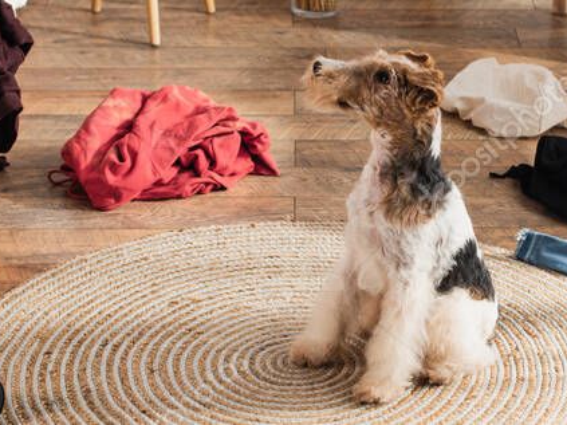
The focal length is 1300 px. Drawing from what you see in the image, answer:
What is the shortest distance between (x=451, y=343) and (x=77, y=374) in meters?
0.65

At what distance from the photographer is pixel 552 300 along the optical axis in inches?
96.8

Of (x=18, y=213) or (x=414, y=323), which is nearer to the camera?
(x=414, y=323)

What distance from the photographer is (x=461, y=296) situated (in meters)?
2.04

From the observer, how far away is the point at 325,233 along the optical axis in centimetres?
276

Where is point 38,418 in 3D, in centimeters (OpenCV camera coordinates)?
(-39, 33, 213)

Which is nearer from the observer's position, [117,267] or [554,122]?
[117,267]

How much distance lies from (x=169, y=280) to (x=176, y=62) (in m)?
1.28

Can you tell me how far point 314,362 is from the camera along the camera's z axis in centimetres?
223

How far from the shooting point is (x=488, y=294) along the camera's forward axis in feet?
6.97

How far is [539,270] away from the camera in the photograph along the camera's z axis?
2574 millimetres

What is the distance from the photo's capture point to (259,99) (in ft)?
11.3

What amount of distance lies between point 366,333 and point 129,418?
0.41 meters

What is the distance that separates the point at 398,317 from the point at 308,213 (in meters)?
0.86

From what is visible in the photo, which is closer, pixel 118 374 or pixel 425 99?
pixel 425 99

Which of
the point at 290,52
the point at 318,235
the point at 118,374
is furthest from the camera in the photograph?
the point at 290,52

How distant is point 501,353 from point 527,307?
19 cm

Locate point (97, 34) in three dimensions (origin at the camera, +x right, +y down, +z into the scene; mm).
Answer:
(-556, -536, 3982)

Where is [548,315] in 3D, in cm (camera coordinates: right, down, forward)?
(50, 19, 240)

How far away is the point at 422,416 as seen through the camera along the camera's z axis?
2.09 meters

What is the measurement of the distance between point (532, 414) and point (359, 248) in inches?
16.0

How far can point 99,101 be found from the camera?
3458mm

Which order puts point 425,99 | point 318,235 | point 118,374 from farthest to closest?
point 318,235
point 118,374
point 425,99
